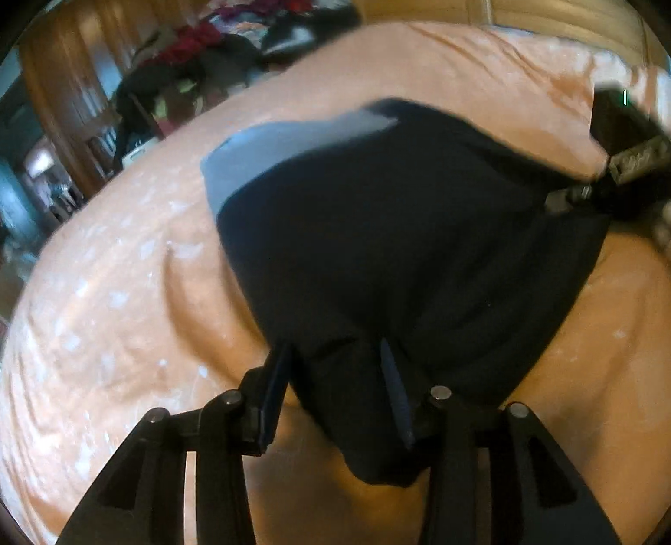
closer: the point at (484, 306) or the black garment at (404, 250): the point at (484, 306)
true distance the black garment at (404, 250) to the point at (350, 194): 2.7 inches
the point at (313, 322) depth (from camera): 5.4 inches
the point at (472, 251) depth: 5.7 inches
